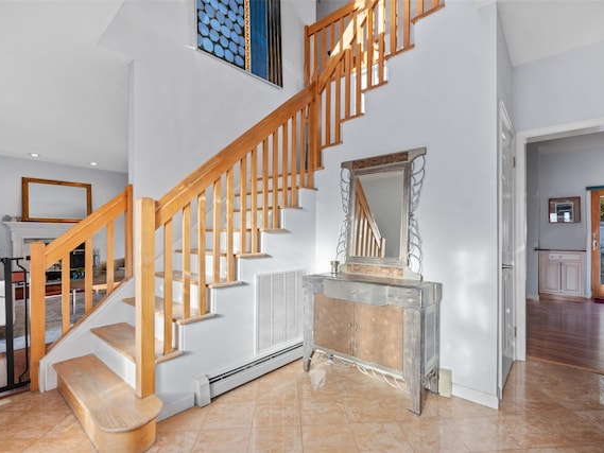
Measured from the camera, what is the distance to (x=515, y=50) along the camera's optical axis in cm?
252

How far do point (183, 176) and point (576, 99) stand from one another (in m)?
3.49

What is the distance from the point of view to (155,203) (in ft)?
6.14

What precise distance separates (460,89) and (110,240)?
302 centimetres

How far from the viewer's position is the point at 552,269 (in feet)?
18.1

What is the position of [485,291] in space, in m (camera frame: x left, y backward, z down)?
(-1.26, -2.08, 0.45)

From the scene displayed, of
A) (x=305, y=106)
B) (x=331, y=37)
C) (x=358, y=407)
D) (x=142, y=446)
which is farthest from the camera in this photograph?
(x=331, y=37)

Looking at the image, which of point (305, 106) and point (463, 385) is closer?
point (463, 385)

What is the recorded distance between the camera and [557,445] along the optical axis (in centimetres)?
164

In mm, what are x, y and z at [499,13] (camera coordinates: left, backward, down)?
(-1391, -2125, -1501)

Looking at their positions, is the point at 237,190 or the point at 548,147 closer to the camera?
the point at 237,190

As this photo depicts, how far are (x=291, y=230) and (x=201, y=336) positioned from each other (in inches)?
45.1

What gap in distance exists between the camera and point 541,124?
8.64ft

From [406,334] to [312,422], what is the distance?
2.63 ft

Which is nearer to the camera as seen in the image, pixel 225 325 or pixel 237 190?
pixel 225 325

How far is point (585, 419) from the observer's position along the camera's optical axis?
1862mm

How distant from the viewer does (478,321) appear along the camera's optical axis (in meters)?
2.11

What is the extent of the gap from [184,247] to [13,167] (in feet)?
21.0

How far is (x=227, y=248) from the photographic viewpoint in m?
2.29

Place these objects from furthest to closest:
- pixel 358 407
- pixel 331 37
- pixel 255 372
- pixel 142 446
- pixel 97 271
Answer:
pixel 97 271 → pixel 331 37 → pixel 255 372 → pixel 358 407 → pixel 142 446

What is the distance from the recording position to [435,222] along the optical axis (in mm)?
2304

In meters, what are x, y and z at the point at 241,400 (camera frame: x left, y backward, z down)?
(0.42, -2.14, 1.21)

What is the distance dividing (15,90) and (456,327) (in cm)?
489
